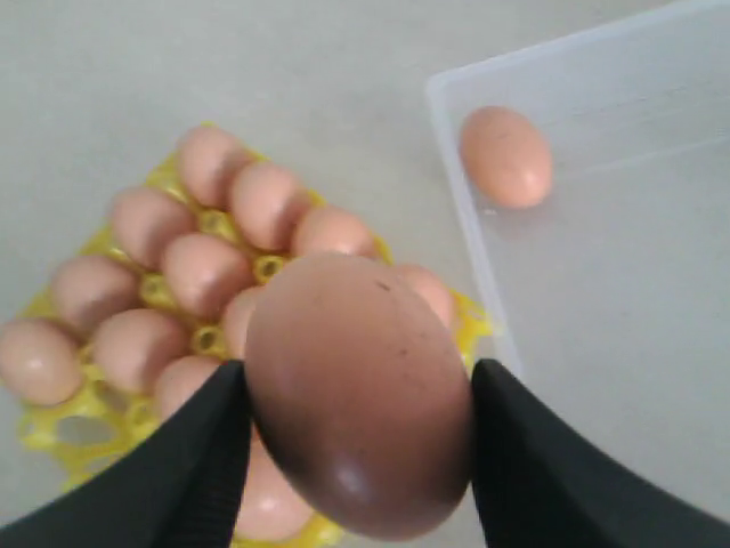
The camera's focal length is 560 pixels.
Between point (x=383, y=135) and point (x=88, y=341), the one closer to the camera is point (x=88, y=341).
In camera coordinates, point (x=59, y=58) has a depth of 20.3 in.
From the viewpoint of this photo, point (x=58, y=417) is 11.5 in away.
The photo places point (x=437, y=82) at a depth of 15.1 in.
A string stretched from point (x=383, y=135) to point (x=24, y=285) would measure 10.9 in.
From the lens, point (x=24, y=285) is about 16.0 in away.
